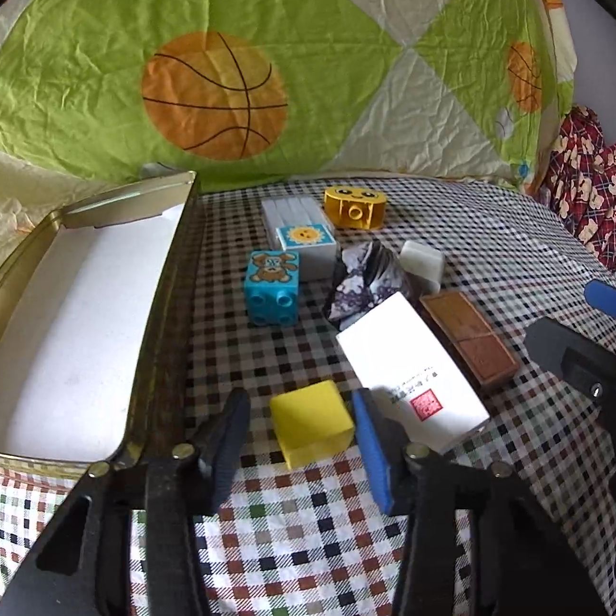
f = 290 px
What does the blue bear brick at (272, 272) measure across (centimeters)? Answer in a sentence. The blue bear brick at (272, 272) measures 3.1 centimeters across.
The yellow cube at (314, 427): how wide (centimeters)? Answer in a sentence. The width across the yellow cube at (314, 427) works out to 2.9 centimeters.
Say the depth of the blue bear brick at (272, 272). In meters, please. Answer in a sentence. Looking through the camera, the blue bear brick at (272, 272) is about 0.169 meters away.
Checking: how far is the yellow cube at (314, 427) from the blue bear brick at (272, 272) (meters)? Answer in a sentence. The straight-line distance between the yellow cube at (314, 427) and the blue bear brick at (272, 272) is 0.096 meters.
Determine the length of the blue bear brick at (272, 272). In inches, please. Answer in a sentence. The estimate for the length of the blue bear brick at (272, 272) is 1.8 inches.
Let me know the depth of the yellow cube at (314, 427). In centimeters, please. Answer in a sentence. The yellow cube at (314, 427) sits 10.5 centimeters from the camera.
